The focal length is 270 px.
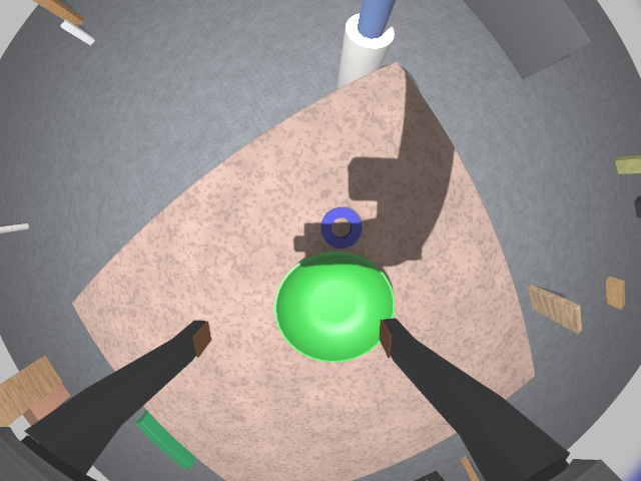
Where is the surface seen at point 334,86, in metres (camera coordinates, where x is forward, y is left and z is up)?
(1.220, -0.070, 0.795)

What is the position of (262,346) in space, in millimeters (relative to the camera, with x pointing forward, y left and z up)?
(461, 107, -197)

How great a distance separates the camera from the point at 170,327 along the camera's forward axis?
0.459m

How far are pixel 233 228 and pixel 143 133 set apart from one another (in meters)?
1.354

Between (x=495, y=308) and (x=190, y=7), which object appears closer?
(x=495, y=308)

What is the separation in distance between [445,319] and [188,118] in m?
1.487

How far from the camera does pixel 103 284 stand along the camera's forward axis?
449 mm

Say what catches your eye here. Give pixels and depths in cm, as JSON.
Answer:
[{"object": "bowl", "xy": [334, 306], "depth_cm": 44.6}]

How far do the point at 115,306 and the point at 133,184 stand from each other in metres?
1.155

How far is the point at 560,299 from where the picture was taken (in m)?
1.060

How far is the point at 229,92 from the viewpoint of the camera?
1221 mm

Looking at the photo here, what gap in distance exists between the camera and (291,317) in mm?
433

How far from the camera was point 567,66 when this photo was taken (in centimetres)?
113.9

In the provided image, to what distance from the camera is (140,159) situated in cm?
126.4

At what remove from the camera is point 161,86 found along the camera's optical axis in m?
1.206

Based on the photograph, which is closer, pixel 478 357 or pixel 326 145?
pixel 326 145

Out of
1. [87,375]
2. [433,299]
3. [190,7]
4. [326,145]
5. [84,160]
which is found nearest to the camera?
[326,145]

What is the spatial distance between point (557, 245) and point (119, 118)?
301.7 cm
